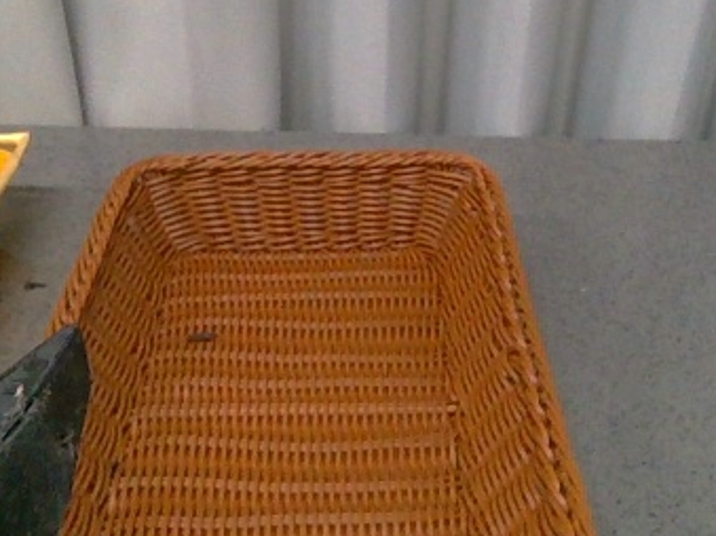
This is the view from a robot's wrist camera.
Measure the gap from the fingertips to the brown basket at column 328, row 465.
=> approx. 33.4 centimeters
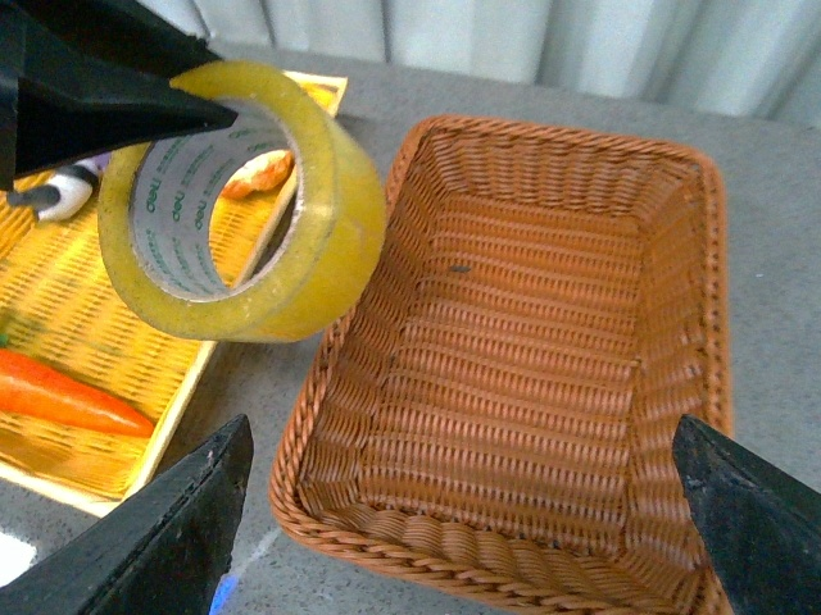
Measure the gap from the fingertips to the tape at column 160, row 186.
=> approx. 18.2 centimeters
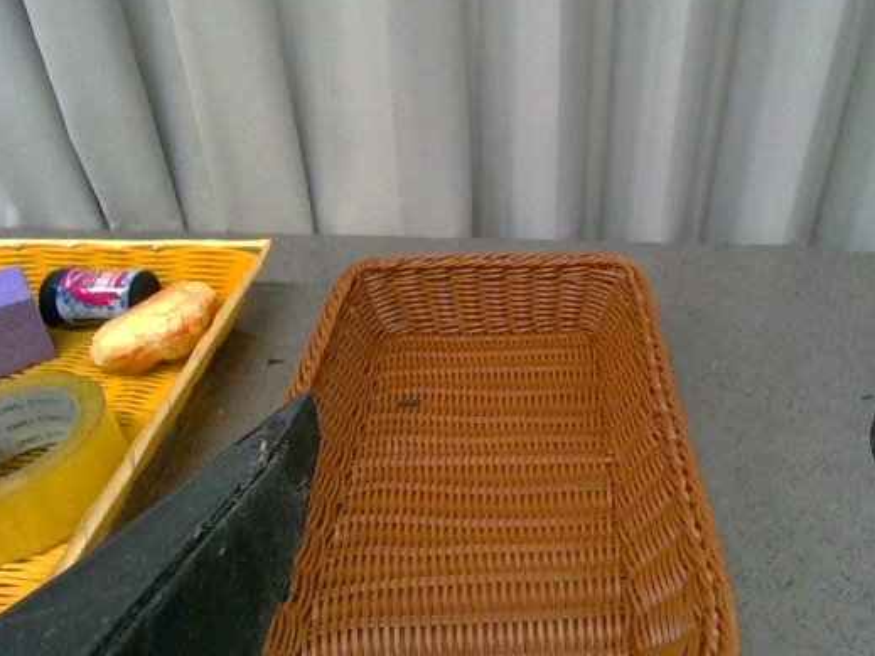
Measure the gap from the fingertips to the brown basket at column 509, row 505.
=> approx. 33.4 centimeters
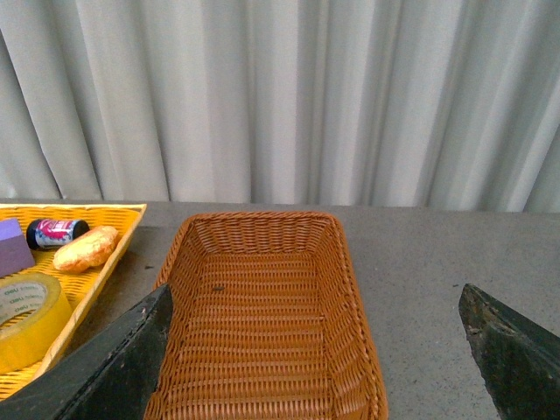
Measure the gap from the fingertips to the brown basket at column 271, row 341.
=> approx. 33.5 centimeters
